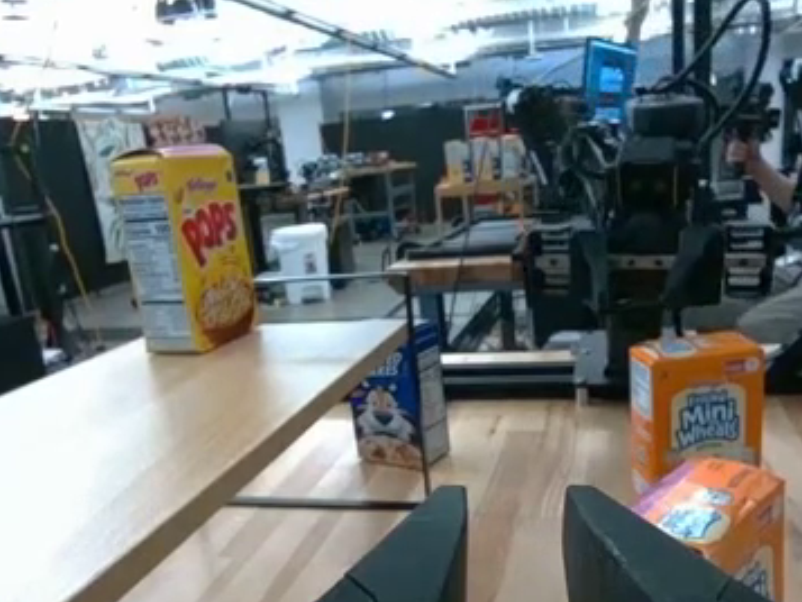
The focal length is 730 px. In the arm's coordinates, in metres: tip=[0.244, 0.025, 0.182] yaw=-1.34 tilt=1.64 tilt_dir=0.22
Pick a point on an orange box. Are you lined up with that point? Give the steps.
Orange box: pixel (713, 504)
Going straight down, the gripper lands: below the picture
Gap right in the picture ≈ 0.077 m
Gap up in the picture ≈ 0.146 m
Picture right, in the arm's axes = (cos(yaw), sin(yaw)) = (cos(-1.34), sin(-1.34)) = (0.229, -0.973)
Picture up, in the arm's axes = (-sin(yaw), cos(yaw)) = (0.973, 0.229)
Move = gap right * picture right + gap up * picture up = 0.077 * (0.229, -0.973) + 0.146 * (0.973, 0.229) = (0.160, -0.041) m
Goal = tip + move = (0.244, 0.025) + (0.160, -0.041) = (0.404, -0.016) m
Distance to move = sqrt(0.160^2 + (-0.041)^2) = 0.165 m
Lined up (within 0.02 m)? 0.165 >= 0.02, so no
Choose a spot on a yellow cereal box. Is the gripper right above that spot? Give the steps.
Yellow cereal box: pixel (174, 183)
Going straight down, the gripper lands: below the picture
Gap right in the picture ≈ -0.174 m
Gap up in the picture ≈ 0.351 m
Picture right, in the arm's axes = (cos(yaw), sin(yaw)) = (cos(-1.34), sin(-1.34)) = (0.229, -0.973)
Picture up, in the arm's axes = (-sin(yaw), cos(yaw)) = (0.973, 0.229)
Move = gap right * picture right + gap up * picture up = -0.174 * (0.229, -0.973) + 0.351 * (0.973, 0.229) = (0.302, 0.250) m
Goal = tip + move = (0.244, 0.025) + (0.302, 0.250) = (0.546, 0.275) m
Distance to move = sqrt(0.302^2 + 0.250^2) = 0.392 m
Lined up (within 0.02 m)? 0.392 >= 0.02, so no
